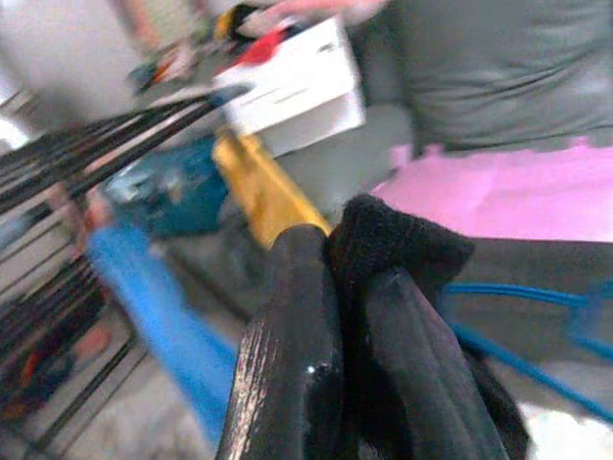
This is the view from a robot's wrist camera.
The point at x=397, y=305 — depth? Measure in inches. 2.5
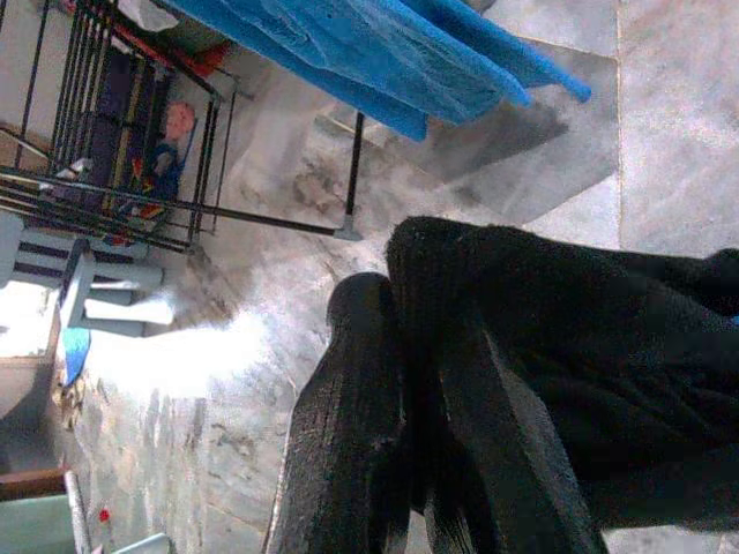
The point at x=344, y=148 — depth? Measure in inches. 41.8
